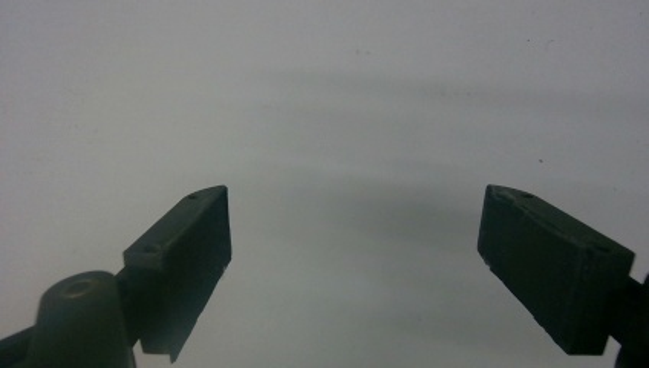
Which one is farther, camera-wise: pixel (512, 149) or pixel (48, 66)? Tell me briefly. Pixel (48, 66) is further away.
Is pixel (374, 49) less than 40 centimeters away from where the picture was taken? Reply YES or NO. YES
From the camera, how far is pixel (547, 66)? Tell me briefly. Roughly 16.7 centimeters from the viewpoint.
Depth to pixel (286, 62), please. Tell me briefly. I'd say 19.5 centimeters.
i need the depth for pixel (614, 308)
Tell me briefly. That's 6.4 centimeters.
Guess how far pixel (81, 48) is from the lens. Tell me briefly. That's 22.7 centimeters.
